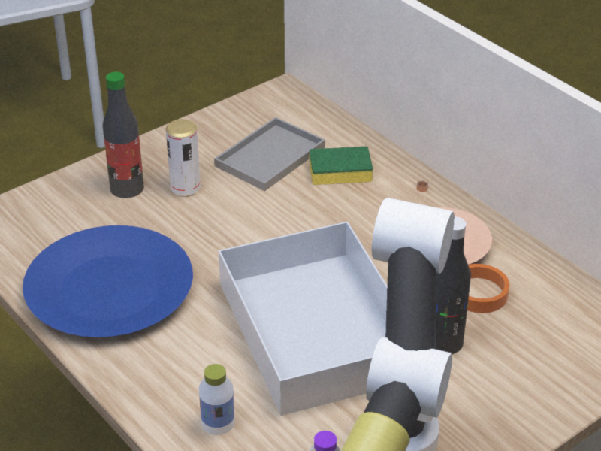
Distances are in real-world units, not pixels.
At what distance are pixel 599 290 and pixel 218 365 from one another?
0.659 m

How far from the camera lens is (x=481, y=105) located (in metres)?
2.091

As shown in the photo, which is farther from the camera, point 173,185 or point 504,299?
point 173,185

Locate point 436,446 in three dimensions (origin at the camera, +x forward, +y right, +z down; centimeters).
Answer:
(174.8, 19.0, 30.7)

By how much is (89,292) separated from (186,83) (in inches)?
71.41

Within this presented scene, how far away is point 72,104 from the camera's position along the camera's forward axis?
11.966ft

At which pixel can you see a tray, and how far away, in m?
(269,153), 2.301 m

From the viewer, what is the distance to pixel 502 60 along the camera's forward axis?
200.6 centimetres

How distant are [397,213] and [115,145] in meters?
0.792

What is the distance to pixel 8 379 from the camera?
2.786 meters

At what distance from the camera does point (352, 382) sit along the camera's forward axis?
181.1cm

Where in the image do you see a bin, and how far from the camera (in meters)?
(307, 313), 1.967 meters

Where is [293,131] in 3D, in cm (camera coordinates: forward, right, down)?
(235.2, -1.3, -17.5)

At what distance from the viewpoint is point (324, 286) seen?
2015 mm

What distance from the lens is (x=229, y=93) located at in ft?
12.119

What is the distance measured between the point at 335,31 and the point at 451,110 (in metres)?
0.311

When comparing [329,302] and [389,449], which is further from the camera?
[329,302]

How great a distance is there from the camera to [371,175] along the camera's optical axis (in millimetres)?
2228

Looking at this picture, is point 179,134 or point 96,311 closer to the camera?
point 96,311
